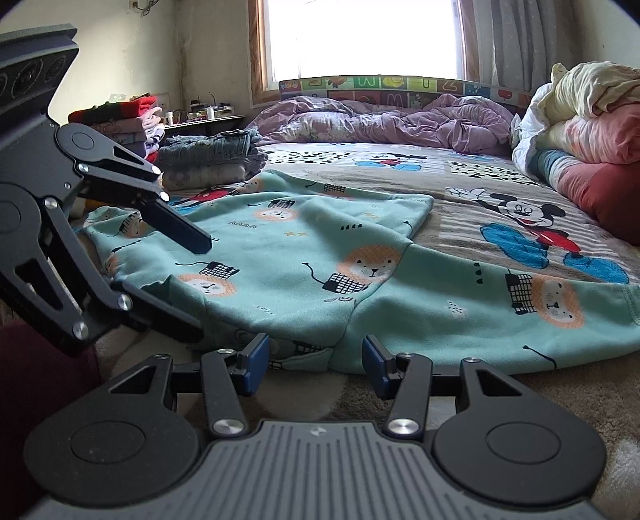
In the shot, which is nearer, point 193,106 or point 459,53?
point 459,53

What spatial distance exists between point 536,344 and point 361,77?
183.2cm

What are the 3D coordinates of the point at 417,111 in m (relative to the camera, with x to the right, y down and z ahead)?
(0.573, -0.894, 1.443)

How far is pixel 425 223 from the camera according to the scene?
1.181ft

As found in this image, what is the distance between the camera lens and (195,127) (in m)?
1.681

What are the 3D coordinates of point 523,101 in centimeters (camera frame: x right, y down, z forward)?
(118.5, -96.5, 118.8)

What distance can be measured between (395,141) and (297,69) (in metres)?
0.971

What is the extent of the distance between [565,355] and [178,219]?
0.258 meters

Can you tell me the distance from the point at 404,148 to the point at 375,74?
27.92 inches

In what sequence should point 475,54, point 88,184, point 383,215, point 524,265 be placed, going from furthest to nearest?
point 475,54 → point 383,215 → point 524,265 → point 88,184

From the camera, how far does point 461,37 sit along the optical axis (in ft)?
3.977

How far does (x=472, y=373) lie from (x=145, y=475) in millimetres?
86

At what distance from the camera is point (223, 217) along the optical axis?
0.393 meters

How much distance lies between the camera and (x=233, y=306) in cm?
18.7

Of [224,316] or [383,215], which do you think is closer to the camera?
[224,316]

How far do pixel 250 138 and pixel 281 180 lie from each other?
24.2 cm

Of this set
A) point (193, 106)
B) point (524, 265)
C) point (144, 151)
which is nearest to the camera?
point (524, 265)

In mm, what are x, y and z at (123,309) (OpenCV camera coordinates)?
(-80, 16, 105)

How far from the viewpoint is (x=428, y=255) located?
0.227 m

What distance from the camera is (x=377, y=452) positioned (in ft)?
0.151

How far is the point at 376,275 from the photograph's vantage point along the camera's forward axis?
9.27 inches

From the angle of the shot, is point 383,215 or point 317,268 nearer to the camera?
point 317,268

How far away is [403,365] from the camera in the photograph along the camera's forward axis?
3.80 inches
